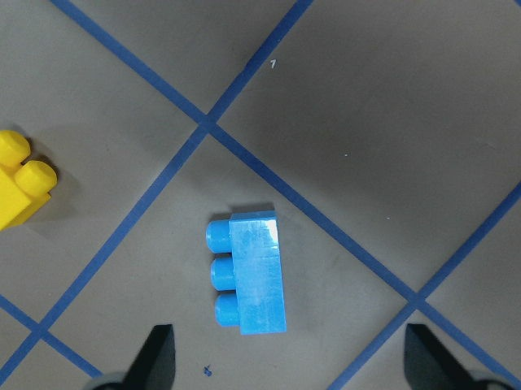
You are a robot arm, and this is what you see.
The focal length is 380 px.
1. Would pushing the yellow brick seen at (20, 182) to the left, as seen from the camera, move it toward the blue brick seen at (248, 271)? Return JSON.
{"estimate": "no"}
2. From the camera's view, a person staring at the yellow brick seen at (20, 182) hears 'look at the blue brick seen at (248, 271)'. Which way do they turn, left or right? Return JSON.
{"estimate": "right"}
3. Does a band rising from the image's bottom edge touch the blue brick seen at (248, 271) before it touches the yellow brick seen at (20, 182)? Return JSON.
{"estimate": "yes"}
